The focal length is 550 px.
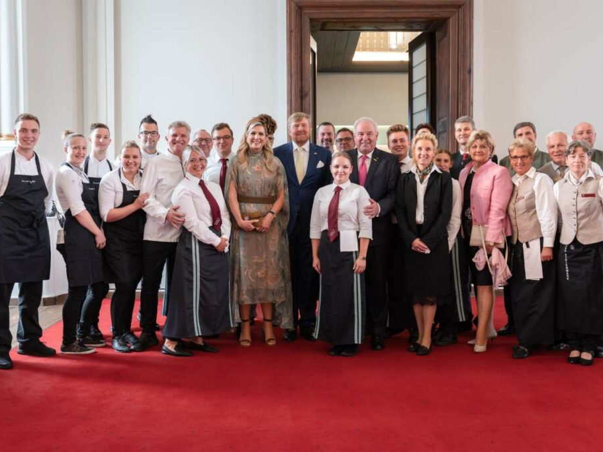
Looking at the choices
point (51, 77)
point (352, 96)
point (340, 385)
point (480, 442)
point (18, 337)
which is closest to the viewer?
point (480, 442)

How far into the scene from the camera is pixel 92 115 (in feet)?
19.3

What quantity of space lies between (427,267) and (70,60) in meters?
4.34

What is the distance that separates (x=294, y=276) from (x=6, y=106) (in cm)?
319

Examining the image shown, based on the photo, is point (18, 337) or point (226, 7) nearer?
point (18, 337)

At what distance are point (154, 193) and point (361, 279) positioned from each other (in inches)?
56.9

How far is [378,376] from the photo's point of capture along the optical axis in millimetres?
3058

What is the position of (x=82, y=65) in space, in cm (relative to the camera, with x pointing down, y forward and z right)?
(-172, 588, -234)

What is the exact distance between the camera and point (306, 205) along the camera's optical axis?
3852 mm

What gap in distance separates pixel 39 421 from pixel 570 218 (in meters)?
3.04

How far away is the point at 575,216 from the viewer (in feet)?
10.8

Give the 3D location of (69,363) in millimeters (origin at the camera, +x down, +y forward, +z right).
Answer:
(827, 3308, -1395)

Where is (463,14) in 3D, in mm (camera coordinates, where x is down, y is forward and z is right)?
(-2248, 5861, 1714)

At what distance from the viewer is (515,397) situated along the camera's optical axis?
2.71 m

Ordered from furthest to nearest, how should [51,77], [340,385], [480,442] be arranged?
[51,77] → [340,385] → [480,442]

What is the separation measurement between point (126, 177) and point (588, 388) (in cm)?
295

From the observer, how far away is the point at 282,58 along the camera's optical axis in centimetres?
593

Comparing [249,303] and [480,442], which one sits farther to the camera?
[249,303]

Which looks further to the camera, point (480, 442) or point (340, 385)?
point (340, 385)

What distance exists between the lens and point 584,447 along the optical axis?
2.14 metres

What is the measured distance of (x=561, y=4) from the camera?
5864mm

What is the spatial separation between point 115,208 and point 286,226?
112cm

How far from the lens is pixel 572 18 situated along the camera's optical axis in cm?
586
